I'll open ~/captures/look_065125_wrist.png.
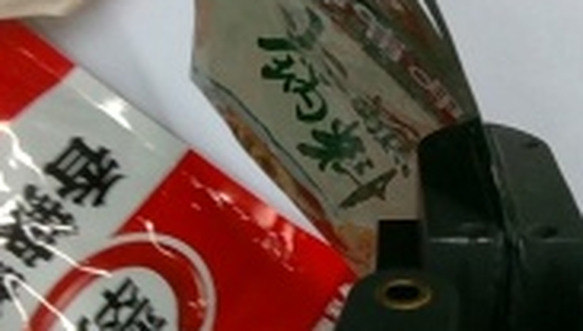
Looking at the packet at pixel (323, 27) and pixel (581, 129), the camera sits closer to the packet at pixel (323, 27).
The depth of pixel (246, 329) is 298 millimeters.
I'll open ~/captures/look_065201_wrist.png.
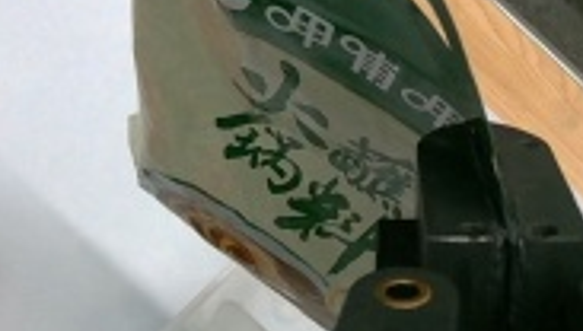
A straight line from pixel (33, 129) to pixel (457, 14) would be 271 millimeters long.
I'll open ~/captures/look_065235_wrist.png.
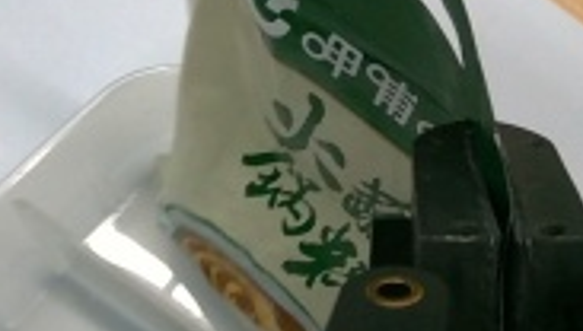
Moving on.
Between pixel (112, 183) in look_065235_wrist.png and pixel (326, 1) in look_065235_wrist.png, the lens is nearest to pixel (326, 1) in look_065235_wrist.png.
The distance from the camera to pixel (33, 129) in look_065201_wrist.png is 341 millimeters.
